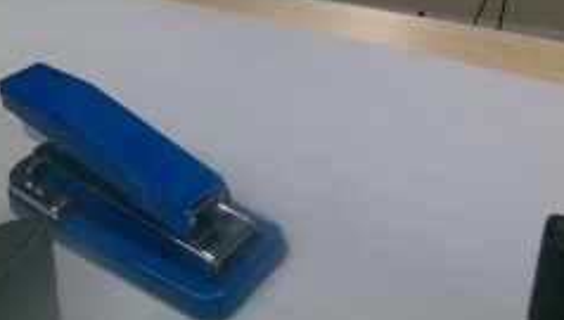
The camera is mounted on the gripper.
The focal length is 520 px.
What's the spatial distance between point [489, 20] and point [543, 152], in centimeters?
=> About 124 cm
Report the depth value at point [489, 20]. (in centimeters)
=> About 137 cm
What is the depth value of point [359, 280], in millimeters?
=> About 190 mm
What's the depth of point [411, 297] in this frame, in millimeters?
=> About 183 mm
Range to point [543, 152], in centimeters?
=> About 25 cm
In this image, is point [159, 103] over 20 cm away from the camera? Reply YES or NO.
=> YES
